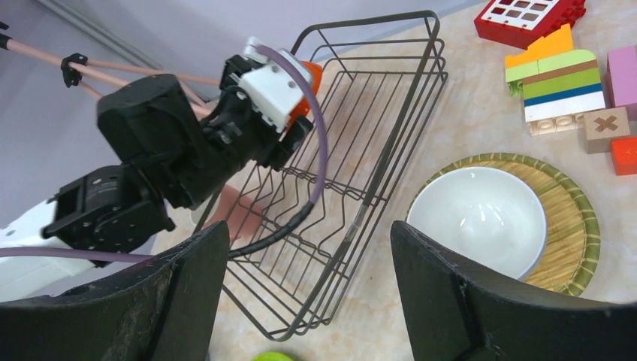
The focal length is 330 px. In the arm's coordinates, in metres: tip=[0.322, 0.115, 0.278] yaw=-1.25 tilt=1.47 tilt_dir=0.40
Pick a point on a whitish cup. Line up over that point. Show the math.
Whitish cup: at (477, 218)
Spot straight below the gripper: (469, 316)
Gap right in the image ~ 0.038 m
Gap up in the image ~ 0.088 m
Image right, in the arm's axes = (cos(yaw), sin(yaw)) = (cos(-1.25), sin(-1.25)) = (0.315, -0.949)
Image up, in the arm's axes = (-sin(yaw), cos(yaw)) = (0.949, 0.315)
Move = gap right * image right + gap up * image up = 0.038 * (0.315, -0.949) + 0.088 * (0.949, 0.315) = (0.095, -0.008) m
Target = tip + move = (0.322, 0.115) + (0.095, -0.008) = (0.417, 0.107) m
Length of the move = sqrt(0.095**2 + (-0.008)**2) = 0.095 m
Already lined up (within 0.02 m)? 0.095 >= 0.02, so no
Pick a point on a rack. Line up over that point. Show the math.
Rack: at (360, 150)
Spot straight below the gripper: (469, 316)
Gap right in the image ~ -0.099 m
Gap up in the image ~ 0.253 m
Image right, in the arm's axes = (cos(yaw), sin(yaw)) = (cos(-1.25), sin(-1.25)) = (0.315, -0.949)
Image up, in the arm's axes = (-sin(yaw), cos(yaw)) = (0.949, 0.315)
Move = gap right * image right + gap up * image up = -0.099 * (0.315, -0.949) + 0.253 * (0.949, 0.315) = (0.209, 0.174) m
Target = tip + move = (0.322, 0.115) + (0.209, 0.174) = (0.531, 0.289) m
Length of the move = sqrt(0.209**2 + 0.174**2) = 0.272 m
Already lined up (within 0.02 m)? 0.272 >= 0.02, so no
